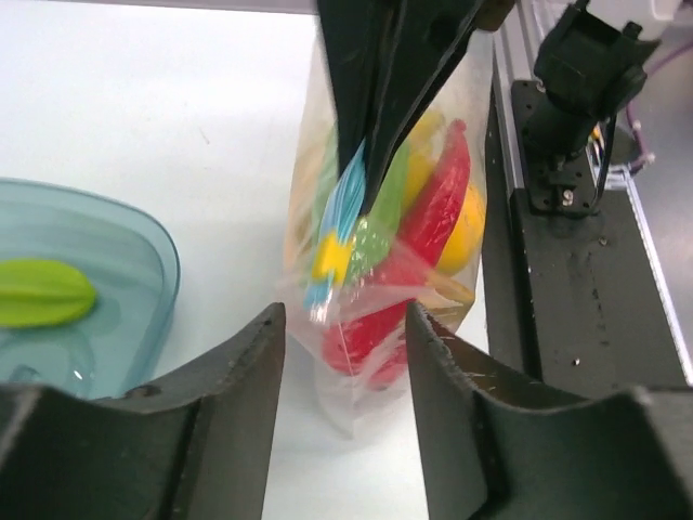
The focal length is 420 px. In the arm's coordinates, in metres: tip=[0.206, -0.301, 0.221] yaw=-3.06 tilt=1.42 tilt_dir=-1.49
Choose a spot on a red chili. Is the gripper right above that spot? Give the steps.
Red chili: at (429, 222)
Where the gripper would land: (344, 313)
Offset right in the picture ≈ 0.041 m
Offset up in the picture ≈ 0.065 m
Picture right, in the arm's axes = (cos(yaw), sin(yaw)) = (cos(-3.06), sin(-3.06)) = (-0.997, -0.082)
Picture up, in the arm's axes = (-sin(yaw), cos(yaw)) = (0.082, -0.997)
Move = offset right × picture right + offset up × picture up = 0.041 × (-0.997, -0.082) + 0.065 × (0.082, -0.997) = (-0.036, -0.068) m
New position = tip + move = (0.206, -0.301) + (-0.036, -0.068) = (0.170, -0.369) m
Distance to move = √((-0.036)² + (-0.068)²) = 0.077 m
Lined up (within 0.02 m)? 0.077 ≥ 0.02, so no
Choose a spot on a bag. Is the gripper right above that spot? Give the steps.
Bag: at (417, 244)
Where the gripper would land: (344, 313)
Offset right in the picture ≈ 0.036 m
Offset up in the picture ≈ 0.055 m
Picture right, in the arm's axes = (cos(yaw), sin(yaw)) = (cos(-3.06), sin(-3.06)) = (-0.997, -0.082)
Picture up, in the arm's axes = (-sin(yaw), cos(yaw)) = (0.082, -0.997)
Move = offset right × picture right + offset up × picture up = 0.036 × (-0.997, -0.082) + 0.055 × (0.082, -0.997) = (-0.031, -0.058) m
New position = tip + move = (0.206, -0.301) + (-0.031, -0.058) = (0.175, -0.359) m
Distance to move = √((-0.031)² + (-0.058)²) = 0.066 m
Lined up (within 0.02 m)? 0.066 ≥ 0.02, so no
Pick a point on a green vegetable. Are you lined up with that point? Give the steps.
Green vegetable: at (44, 293)
Where the gripper would land: (344, 313)
Offset right in the picture ≈ -0.245 m
Offset up in the picture ≈ 0.094 m
Picture right, in the arm's axes = (cos(yaw), sin(yaw)) = (cos(-3.06), sin(-3.06)) = (-0.997, -0.082)
Picture up, in the arm's axes = (-sin(yaw), cos(yaw)) = (0.082, -0.997)
Move = offset right × picture right + offset up × picture up = -0.245 × (-0.997, -0.082) + 0.094 × (0.082, -0.997) = (0.252, -0.074) m
New position = tip + move = (0.206, -0.301) + (0.252, -0.074) = (0.458, -0.375) m
Distance to move = √(0.252² + (-0.074)²) = 0.263 m
Lined up (within 0.02 m)? 0.263 ≥ 0.02, so no
